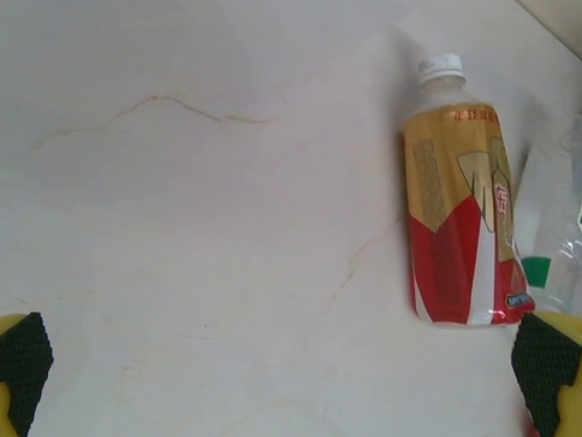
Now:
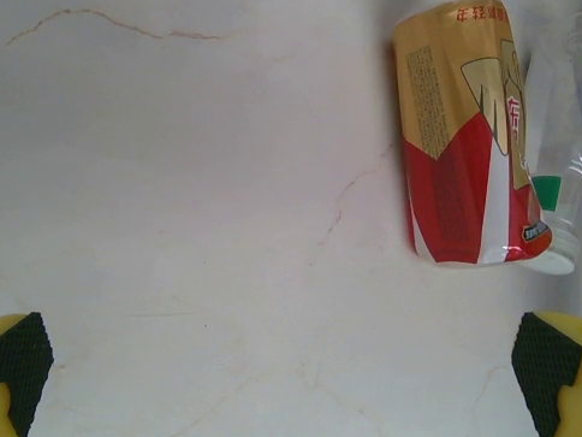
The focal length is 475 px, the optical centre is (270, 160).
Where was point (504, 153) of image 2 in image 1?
[491, 230]
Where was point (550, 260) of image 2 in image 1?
hidden
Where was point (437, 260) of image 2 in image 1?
[433, 320]
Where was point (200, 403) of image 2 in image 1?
[226, 417]
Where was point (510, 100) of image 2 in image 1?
[497, 187]
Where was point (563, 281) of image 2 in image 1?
hidden
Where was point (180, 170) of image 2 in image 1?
[226, 223]
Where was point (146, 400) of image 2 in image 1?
[184, 406]
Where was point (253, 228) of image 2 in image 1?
[279, 276]
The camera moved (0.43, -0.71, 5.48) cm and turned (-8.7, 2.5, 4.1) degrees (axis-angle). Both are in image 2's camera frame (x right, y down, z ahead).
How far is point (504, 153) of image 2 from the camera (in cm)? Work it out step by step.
Match in image 1: (491, 230)
Lens distortion: small
With the camera's turn undone = (491, 230) rotated by (8.7, -2.5, -4.1) degrees = (466, 142)
Disparity in x = 466 - 504 = -38 px
Pixels from centre = 466 - 270 = 196 px
Depth = (focal length * move right - pixels from centre * move ahead) / disparity = (475 * 0.43 - 196 * 5.48) / (-38) = (204.25 - 1074.08) / (-38) = -869.83 / (-38) = 22.9 cm
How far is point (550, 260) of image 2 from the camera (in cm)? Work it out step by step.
Match in image 1: hidden, so can't triangulate
Estimated depth ~ 30.4 cm
